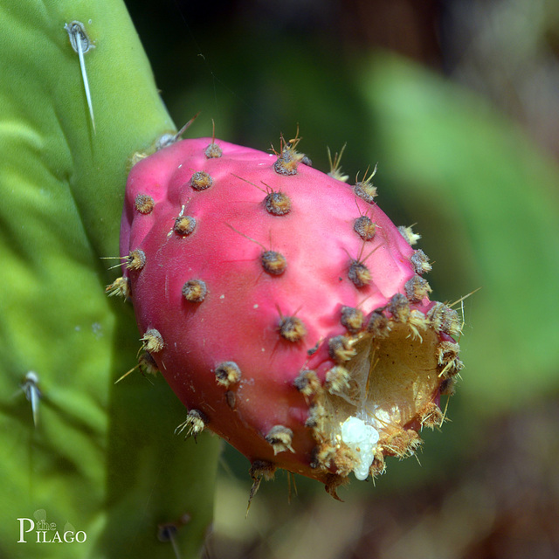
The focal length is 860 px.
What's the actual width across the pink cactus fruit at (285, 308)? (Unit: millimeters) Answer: 46 mm
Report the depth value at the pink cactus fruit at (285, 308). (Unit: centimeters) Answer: 13.1 cm
